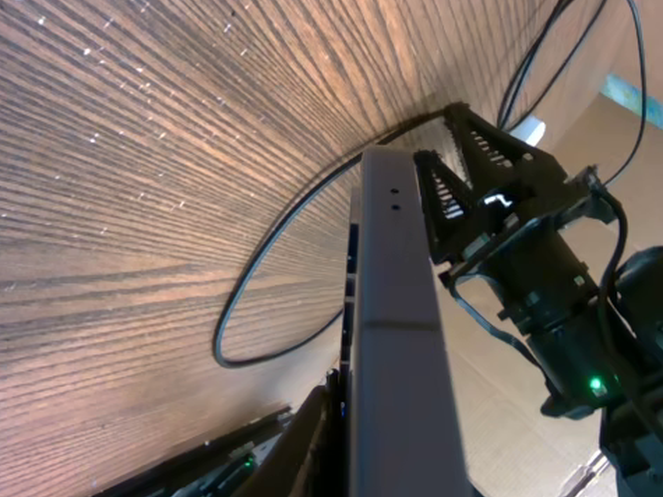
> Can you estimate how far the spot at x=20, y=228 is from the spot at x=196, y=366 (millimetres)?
It's about 189 mm.
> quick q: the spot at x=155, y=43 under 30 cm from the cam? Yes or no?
yes
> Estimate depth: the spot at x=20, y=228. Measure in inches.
About 6.1 in from the camera.
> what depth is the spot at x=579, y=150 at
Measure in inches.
The depth is 34.6 in.
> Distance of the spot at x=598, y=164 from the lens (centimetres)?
I'd say 86.2 cm.
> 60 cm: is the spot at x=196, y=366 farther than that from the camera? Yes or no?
no
